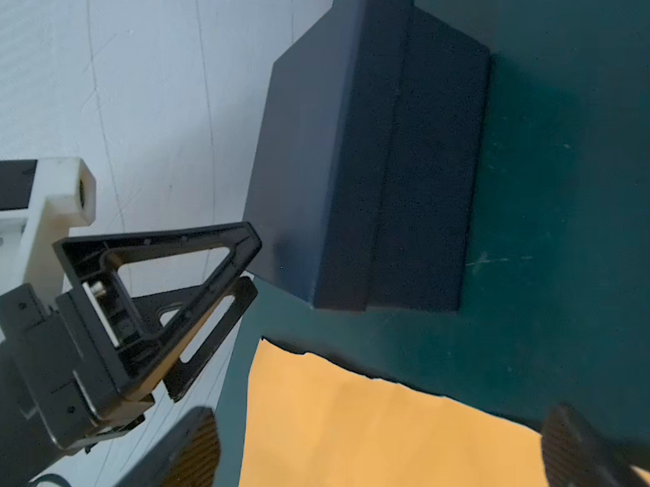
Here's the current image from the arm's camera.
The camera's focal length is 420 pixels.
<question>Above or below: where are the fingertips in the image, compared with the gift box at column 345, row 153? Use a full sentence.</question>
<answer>The fingertips appear below the gift box at column 345, row 153 in the image.</answer>
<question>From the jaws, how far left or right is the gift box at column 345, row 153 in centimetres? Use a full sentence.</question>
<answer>Taken left-right from the claw, the gift box at column 345, row 153 is located 1 centimetre to the left.</answer>
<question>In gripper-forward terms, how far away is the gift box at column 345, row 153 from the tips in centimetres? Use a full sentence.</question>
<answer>Only counting the approach direction, the gift box at column 345, row 153 is forward of the fingertip plane by 10 centimetres.</answer>
